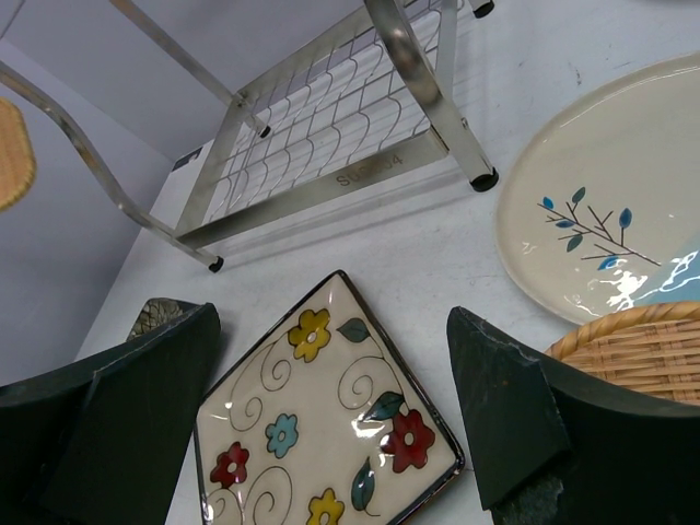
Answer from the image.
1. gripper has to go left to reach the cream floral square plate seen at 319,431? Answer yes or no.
Yes.
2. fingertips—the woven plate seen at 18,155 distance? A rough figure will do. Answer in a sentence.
I'd put it at 0.41 meters.
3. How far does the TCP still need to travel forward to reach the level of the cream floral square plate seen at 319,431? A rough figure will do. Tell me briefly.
Approx. 0.03 meters.
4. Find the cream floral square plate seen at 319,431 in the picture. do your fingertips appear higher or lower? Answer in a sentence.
The fingertips are higher in the picture.
